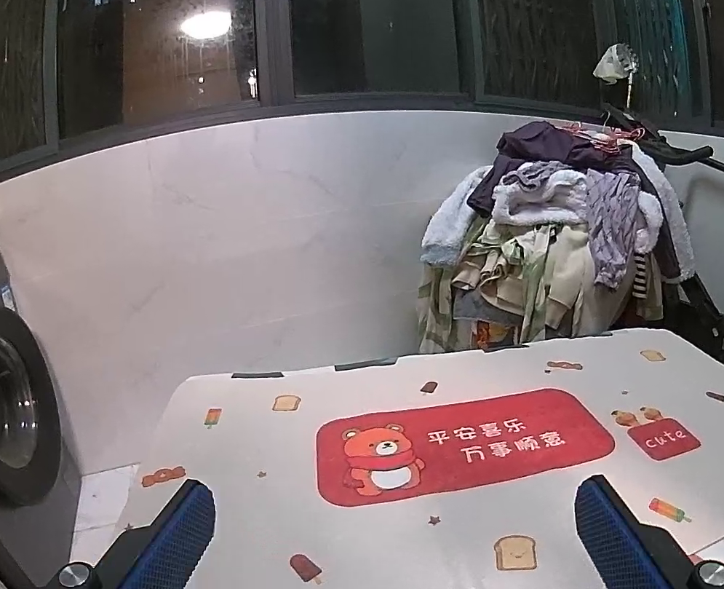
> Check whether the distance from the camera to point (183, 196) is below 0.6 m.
no
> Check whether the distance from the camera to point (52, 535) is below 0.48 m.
no
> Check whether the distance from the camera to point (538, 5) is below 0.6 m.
no
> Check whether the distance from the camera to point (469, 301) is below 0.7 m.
no
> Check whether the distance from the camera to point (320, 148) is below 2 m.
yes
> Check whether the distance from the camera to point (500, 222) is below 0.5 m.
no
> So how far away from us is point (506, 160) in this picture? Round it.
~1.3 m
